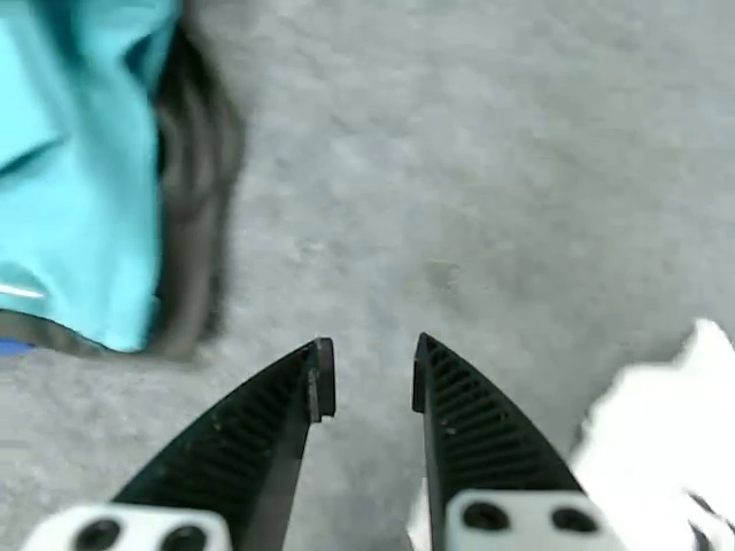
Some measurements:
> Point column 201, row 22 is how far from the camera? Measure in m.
0.185 m
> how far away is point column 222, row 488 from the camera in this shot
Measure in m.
0.083 m
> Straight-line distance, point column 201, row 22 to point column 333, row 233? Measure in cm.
8.8 cm
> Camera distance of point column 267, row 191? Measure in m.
0.191 m
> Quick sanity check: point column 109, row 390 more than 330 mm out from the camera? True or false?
false
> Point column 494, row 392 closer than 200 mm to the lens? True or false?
true
